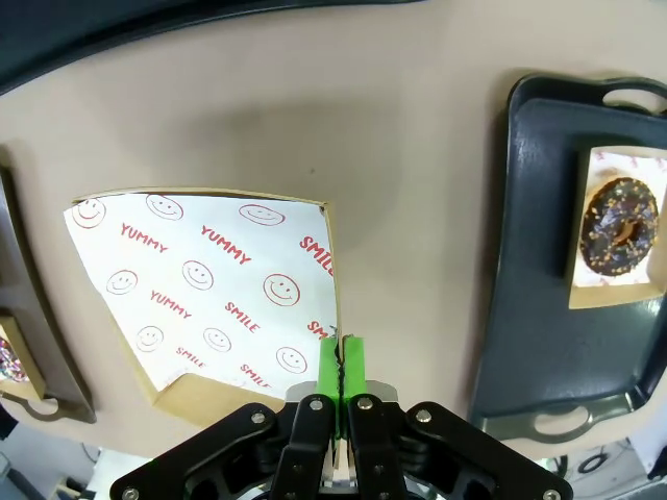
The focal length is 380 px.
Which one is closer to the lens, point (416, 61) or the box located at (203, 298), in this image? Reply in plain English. The box located at (203, 298) is closer.
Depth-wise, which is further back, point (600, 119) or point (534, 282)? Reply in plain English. Looks like point (534, 282).
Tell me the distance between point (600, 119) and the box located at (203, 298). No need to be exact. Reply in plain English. Roughly 334 mm.
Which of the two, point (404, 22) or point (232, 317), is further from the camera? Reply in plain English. Point (404, 22), by depth.
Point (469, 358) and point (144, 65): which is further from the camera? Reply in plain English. Point (469, 358), I'd say.
